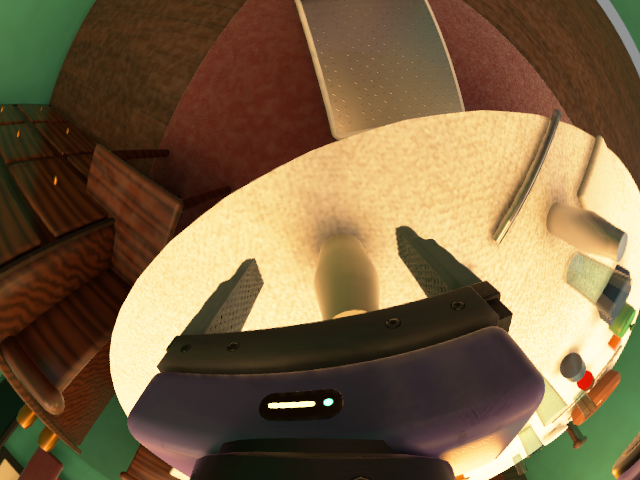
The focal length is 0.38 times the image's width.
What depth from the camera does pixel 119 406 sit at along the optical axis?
1634 mm

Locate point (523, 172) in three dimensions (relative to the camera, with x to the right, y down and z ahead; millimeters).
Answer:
(260, -86, 223)

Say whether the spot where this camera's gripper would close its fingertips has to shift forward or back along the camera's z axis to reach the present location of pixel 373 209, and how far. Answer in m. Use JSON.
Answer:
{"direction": "forward", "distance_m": 0.062}

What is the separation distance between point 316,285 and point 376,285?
0.05m

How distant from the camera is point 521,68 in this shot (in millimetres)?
713

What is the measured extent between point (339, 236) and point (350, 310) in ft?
0.39

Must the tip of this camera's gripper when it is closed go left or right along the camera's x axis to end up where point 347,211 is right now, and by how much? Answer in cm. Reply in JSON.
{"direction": "right", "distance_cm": 2.3}

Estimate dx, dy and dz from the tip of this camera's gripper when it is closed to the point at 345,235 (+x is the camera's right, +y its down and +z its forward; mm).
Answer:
(21, -18, 63)

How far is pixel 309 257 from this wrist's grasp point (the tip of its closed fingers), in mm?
83

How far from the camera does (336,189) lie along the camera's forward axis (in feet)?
0.79

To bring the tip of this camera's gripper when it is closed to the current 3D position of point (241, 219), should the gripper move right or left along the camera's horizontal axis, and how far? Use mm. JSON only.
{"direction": "left", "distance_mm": 91}

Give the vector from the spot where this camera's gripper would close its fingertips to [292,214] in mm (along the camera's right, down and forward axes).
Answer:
(-34, -40, 66)

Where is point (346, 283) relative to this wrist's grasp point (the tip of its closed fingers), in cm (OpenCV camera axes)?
(1.3, 1.6, -2.6)

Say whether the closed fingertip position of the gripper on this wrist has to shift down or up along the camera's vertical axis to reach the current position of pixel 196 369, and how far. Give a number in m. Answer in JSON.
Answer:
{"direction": "down", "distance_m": 0.027}

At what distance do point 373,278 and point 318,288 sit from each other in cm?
4.2

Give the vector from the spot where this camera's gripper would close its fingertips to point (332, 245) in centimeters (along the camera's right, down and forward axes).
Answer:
(0.6, -0.8, 3.9)

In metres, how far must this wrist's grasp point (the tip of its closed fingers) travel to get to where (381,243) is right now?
0.10

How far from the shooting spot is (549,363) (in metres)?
0.34

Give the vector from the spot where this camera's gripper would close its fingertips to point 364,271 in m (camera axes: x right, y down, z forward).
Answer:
(0.027, 0.010, -0.011)

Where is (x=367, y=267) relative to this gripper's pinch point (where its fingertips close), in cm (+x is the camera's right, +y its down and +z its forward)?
(3.1, 0.8, -0.4)
